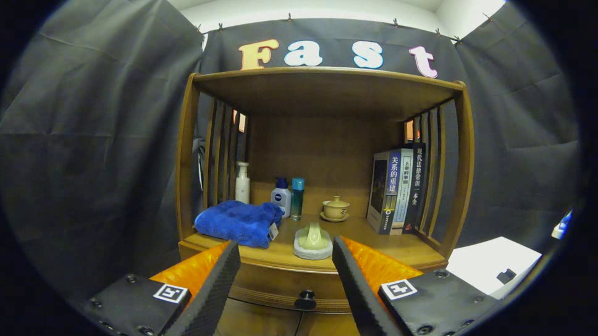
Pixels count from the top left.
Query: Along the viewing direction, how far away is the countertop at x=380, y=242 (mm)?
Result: ~421 millimetres.
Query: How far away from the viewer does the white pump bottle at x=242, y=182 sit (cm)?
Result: ~59.6 centimetres.
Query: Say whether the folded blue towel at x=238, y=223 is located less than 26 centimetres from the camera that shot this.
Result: No.
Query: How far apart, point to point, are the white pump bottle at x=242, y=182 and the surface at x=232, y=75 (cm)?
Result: ~36.9 centimetres.
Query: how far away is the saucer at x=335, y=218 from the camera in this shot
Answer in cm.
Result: ~57.5 centimetres.
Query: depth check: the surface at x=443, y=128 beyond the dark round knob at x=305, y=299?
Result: Yes.
